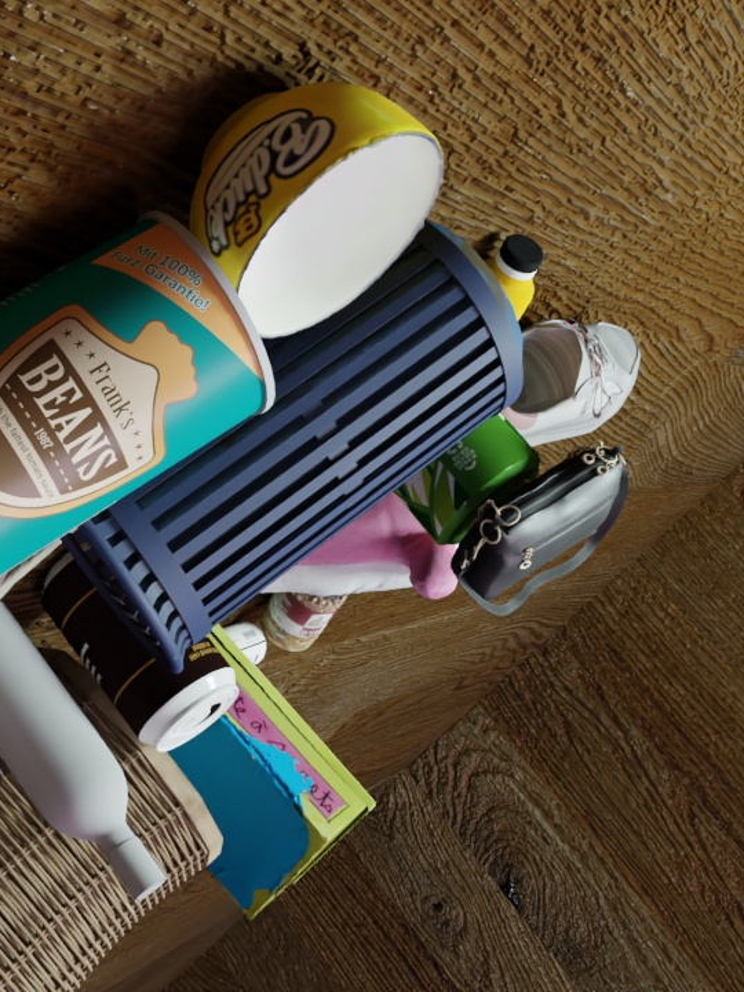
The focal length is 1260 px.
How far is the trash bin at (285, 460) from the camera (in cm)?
66.6
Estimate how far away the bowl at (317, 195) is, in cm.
55.7
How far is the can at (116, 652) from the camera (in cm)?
79.0
